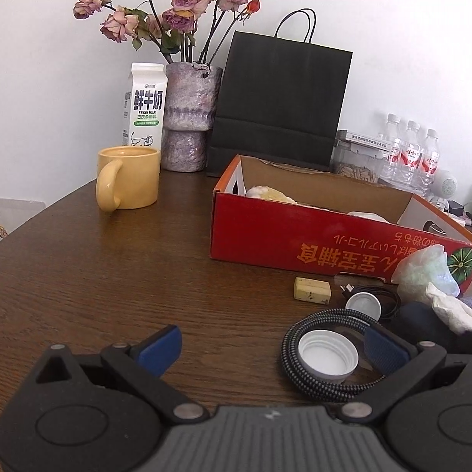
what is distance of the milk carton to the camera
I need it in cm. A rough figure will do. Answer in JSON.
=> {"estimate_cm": 45}
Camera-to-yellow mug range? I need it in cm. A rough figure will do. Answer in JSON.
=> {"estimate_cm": 33}
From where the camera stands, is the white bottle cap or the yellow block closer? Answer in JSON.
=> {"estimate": "white bottle cap"}
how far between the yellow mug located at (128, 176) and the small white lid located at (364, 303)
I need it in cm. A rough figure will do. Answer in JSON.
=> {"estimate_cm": 32}
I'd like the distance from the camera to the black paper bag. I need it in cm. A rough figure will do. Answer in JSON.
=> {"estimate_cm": 52}
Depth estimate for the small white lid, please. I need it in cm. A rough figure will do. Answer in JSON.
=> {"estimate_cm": 23}
